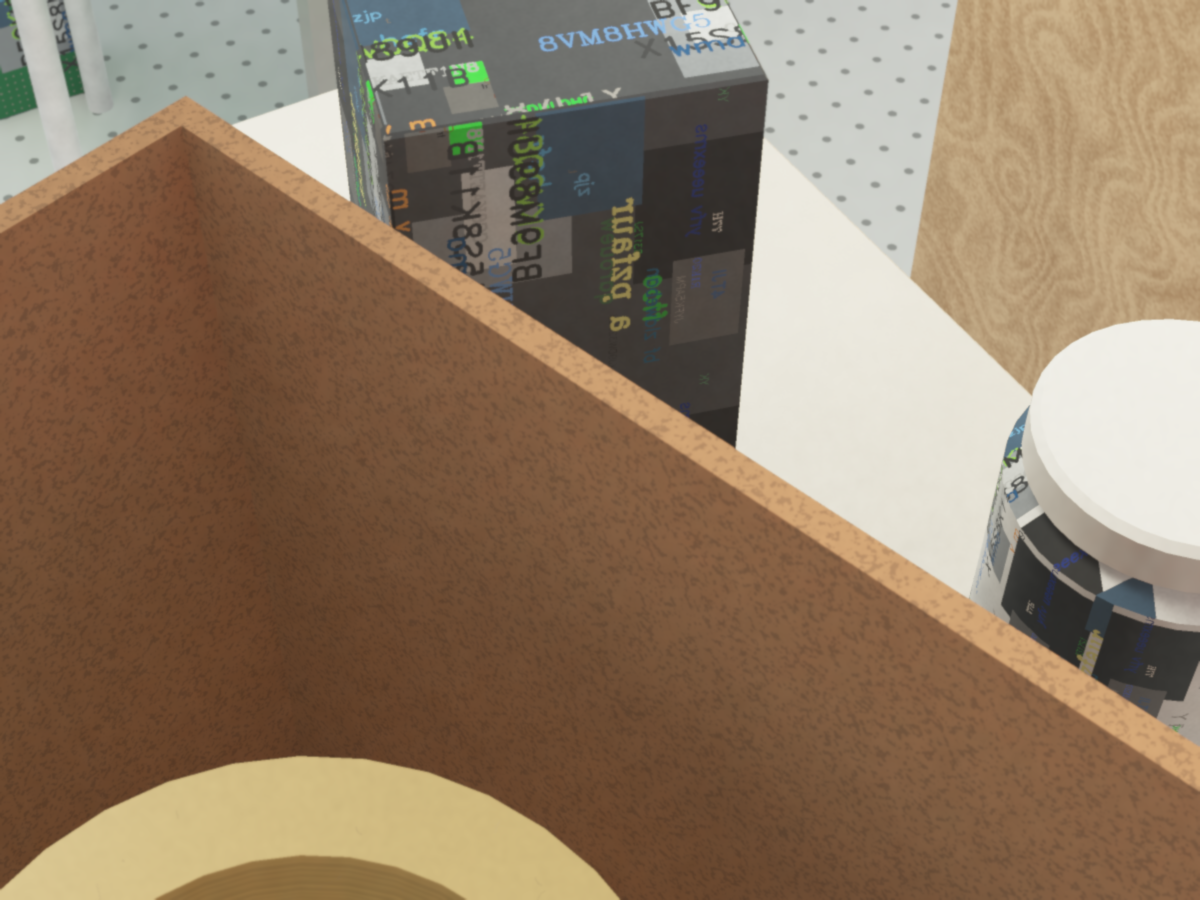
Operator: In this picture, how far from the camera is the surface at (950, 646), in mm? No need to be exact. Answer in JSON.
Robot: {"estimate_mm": 256}
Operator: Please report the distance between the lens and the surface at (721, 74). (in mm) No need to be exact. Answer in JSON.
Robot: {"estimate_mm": 353}
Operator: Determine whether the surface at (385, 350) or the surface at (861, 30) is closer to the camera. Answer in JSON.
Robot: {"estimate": "surface at (385, 350)"}
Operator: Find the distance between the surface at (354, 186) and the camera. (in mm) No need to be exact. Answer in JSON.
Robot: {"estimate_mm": 420}
